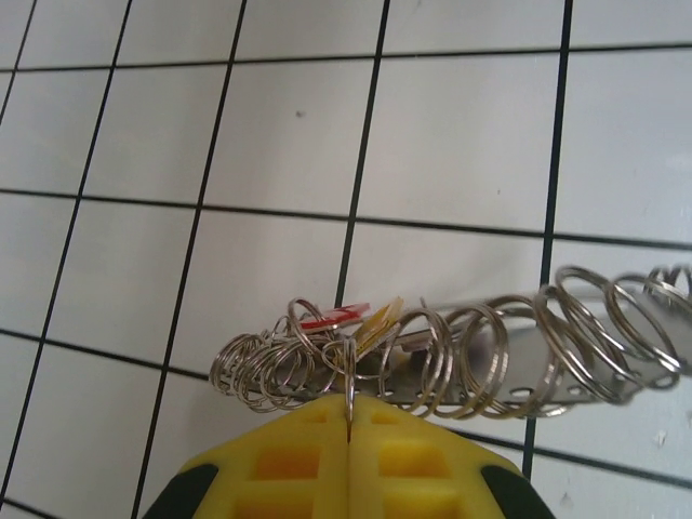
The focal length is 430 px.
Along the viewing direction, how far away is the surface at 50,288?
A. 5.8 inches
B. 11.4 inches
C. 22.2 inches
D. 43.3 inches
B
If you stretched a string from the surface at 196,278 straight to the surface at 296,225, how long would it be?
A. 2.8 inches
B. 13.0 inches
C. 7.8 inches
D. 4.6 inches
A
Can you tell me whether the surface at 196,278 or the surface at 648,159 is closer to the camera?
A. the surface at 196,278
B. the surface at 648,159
B
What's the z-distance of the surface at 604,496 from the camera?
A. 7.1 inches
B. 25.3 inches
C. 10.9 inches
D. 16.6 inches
A
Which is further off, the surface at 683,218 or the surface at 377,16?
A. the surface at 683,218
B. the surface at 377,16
B
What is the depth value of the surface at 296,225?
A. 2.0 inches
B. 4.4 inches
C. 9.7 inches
C
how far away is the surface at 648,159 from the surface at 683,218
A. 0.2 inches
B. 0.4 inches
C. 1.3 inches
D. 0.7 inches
C
